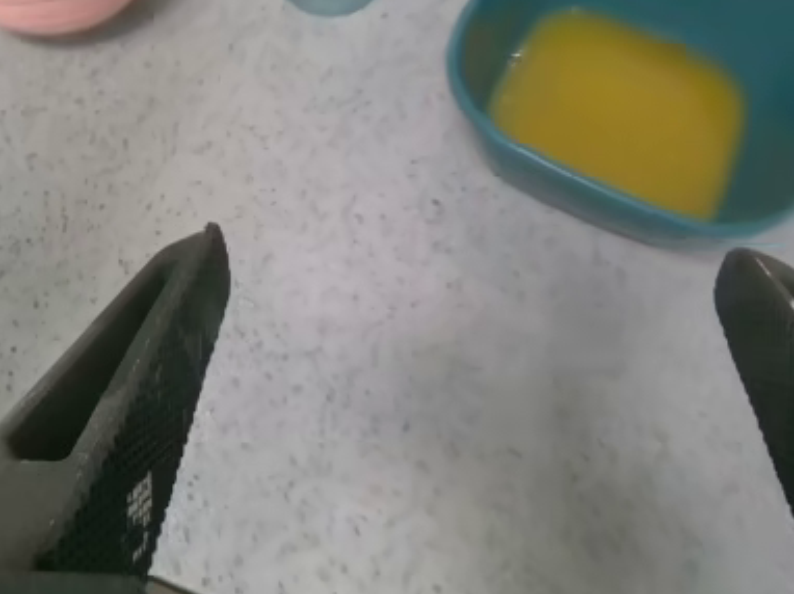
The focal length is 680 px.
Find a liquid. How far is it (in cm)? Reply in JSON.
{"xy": [612, 98], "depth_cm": 45.4}
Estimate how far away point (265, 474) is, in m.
0.351
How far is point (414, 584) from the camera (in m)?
0.336
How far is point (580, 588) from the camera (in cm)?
34.0
